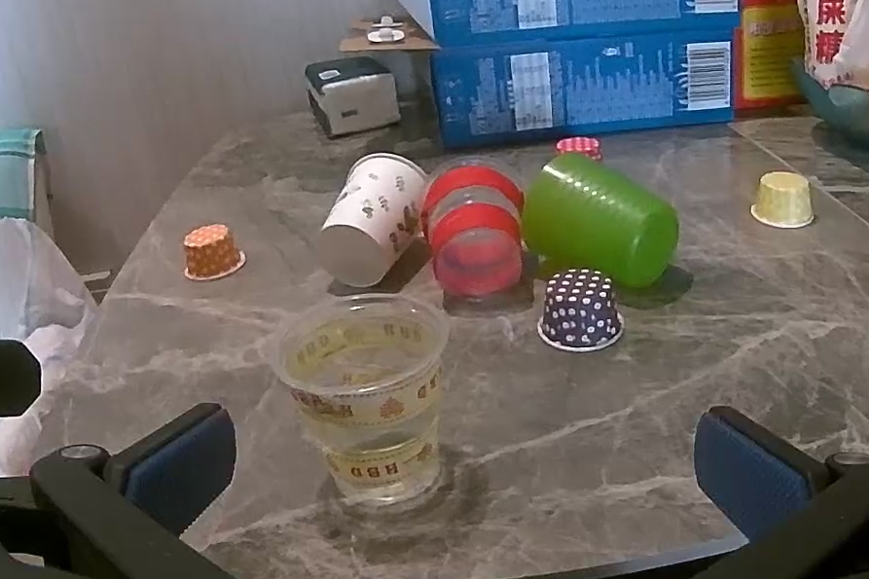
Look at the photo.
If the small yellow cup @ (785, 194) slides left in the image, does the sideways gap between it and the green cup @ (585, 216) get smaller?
yes
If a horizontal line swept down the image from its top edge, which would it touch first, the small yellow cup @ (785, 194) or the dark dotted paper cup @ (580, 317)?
the small yellow cup
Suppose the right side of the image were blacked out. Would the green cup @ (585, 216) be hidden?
yes
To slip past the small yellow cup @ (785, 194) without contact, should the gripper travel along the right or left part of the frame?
left
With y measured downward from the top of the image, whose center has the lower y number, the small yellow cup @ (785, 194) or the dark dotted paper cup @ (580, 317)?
the small yellow cup
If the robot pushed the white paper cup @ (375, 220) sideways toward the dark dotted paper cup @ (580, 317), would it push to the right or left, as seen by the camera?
right
